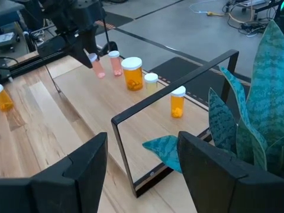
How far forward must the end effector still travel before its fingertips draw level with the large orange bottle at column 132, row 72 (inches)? roughly 12.5 inches
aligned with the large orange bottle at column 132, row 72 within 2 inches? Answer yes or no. yes
